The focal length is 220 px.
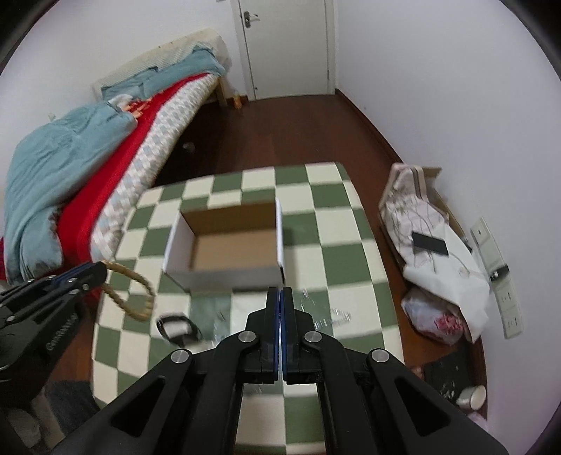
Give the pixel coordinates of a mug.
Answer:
(471, 397)

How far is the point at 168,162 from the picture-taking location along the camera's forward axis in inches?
54.37

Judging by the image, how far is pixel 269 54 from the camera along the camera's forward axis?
59.70 inches

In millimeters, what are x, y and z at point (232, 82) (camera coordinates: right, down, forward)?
(-473, -1579, 1736)

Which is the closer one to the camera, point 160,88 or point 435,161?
point 435,161

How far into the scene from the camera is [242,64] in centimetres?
158.3

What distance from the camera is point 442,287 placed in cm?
47.3

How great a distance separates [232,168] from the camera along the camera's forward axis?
48.36 inches

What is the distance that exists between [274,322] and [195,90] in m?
1.492

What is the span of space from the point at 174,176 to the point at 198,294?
3.878ft

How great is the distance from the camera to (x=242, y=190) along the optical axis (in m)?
0.467

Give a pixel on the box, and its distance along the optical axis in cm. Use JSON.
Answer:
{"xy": [228, 245], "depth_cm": 38.4}

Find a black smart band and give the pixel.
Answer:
(177, 327)

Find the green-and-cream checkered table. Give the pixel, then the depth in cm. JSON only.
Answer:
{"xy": [333, 224], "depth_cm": 39.1}

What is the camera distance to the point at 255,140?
140.0 cm

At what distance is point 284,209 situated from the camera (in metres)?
0.421

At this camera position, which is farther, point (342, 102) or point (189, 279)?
point (342, 102)

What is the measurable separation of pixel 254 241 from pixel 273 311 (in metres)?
0.290

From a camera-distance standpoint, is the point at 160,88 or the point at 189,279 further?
the point at 160,88

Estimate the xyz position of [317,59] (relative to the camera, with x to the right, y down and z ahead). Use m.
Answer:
(0.383, -1.769, 1.571)

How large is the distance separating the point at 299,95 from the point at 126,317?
2.382 meters
